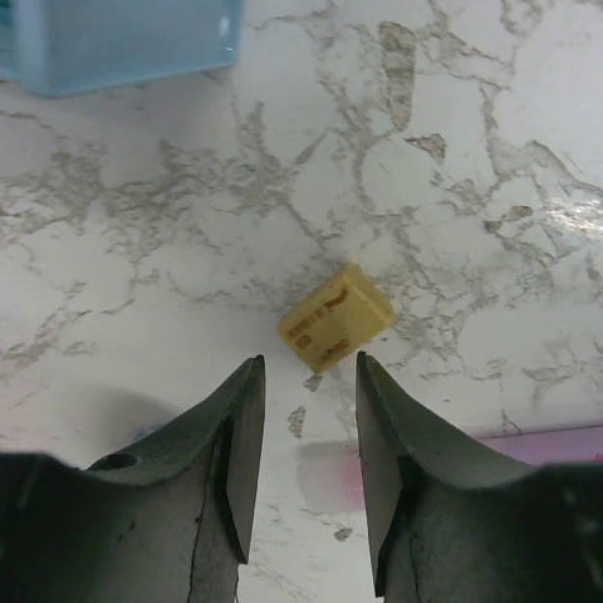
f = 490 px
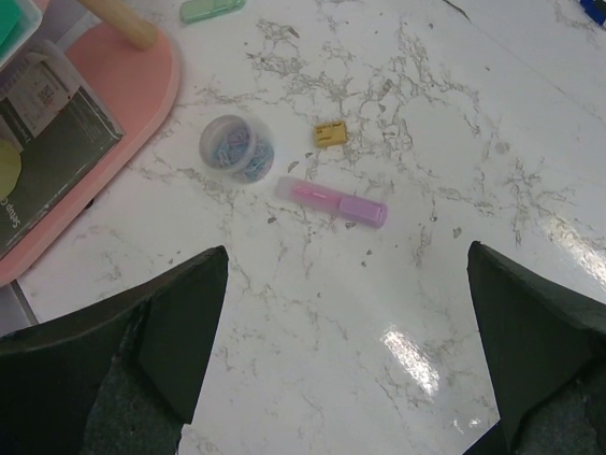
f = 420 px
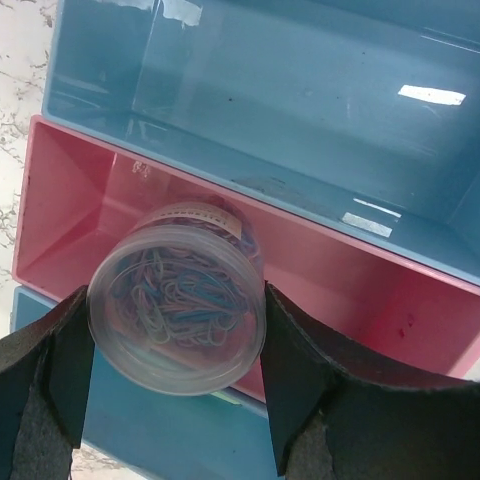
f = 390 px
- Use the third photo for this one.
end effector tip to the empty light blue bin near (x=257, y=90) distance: 100 mm
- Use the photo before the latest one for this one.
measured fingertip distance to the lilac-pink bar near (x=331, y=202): 275 mm
